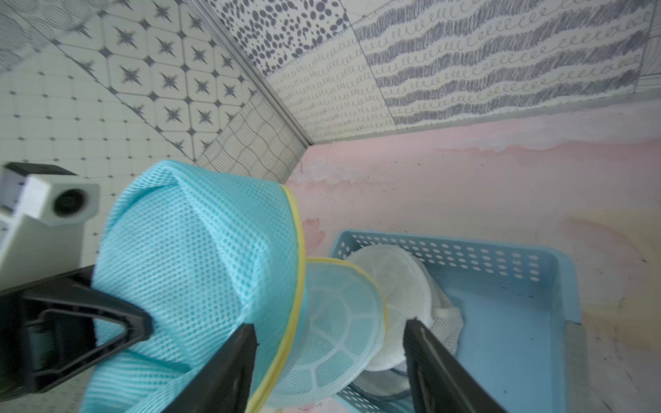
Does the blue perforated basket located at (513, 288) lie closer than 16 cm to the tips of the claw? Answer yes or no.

No

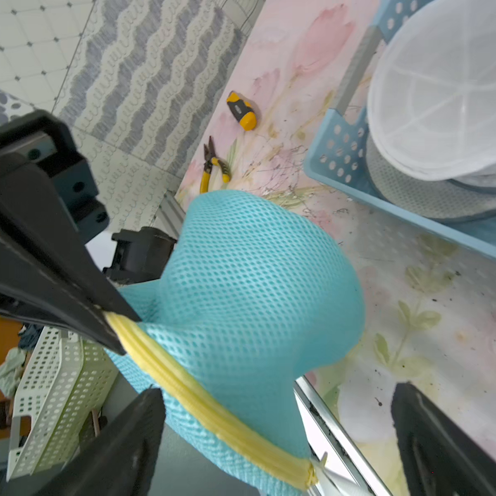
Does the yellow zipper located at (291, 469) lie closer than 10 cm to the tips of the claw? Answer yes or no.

Yes

